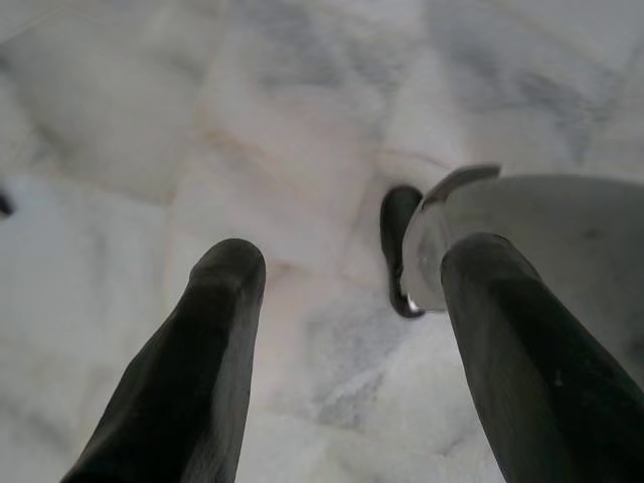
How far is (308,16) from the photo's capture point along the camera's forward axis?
53.4 centimetres

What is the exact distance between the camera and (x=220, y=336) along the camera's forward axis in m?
0.066

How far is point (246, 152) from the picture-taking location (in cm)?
57.2

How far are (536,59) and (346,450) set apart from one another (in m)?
0.639

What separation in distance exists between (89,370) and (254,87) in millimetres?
517

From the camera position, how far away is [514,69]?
1.773 feet

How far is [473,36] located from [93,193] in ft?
1.881

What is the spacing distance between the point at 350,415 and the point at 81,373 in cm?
44.1

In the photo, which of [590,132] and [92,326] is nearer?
[590,132]

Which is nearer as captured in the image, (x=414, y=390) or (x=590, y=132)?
(x=590, y=132)

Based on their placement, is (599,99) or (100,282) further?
(100,282)

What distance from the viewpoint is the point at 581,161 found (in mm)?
565

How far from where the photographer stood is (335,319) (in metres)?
0.614

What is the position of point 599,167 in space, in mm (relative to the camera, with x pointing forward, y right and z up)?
(566, 374, 108)

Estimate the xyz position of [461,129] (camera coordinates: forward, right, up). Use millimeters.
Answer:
(558, 181, 158)

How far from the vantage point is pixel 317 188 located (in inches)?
22.82

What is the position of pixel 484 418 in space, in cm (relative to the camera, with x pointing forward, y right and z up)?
(8.2, 3.1, -3.5)

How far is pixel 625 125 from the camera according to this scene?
554 mm

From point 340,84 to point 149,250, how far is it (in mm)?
367

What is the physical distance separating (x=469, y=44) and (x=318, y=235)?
0.326 metres

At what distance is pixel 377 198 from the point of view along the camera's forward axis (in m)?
0.579
